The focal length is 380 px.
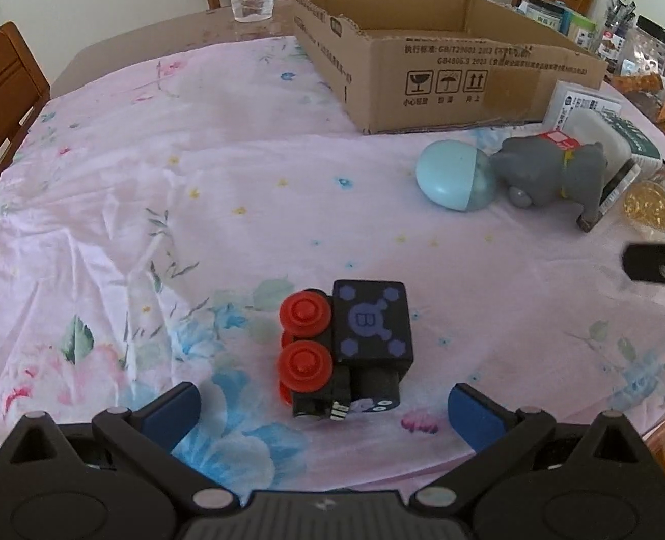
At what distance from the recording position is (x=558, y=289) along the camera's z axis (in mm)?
180

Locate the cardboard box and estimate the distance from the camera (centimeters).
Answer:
(436, 52), 21.4 centimeters

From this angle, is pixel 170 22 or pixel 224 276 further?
pixel 170 22

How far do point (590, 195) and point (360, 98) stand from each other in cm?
16.2

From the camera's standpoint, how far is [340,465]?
127 millimetres

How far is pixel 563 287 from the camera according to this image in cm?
18.1

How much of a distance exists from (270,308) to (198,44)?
43.2 centimetres

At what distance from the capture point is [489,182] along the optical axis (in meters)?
0.208

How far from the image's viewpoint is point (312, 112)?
0.280m

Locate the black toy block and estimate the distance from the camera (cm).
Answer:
[347,350], 12.9 cm

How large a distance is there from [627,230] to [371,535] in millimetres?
276

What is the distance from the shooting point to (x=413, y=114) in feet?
0.821

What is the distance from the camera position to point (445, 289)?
179 mm

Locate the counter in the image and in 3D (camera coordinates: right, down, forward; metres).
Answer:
[238,169], at (-0.059, -0.064, 0.230)

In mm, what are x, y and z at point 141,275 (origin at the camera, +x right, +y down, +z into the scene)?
(-98, 1, 177)

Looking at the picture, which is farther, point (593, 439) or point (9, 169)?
point (9, 169)

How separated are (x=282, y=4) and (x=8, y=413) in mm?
690

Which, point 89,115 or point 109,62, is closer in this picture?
point 89,115

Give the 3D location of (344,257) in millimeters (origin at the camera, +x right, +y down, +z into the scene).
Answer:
(6, -6, 190)

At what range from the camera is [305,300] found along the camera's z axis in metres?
0.140
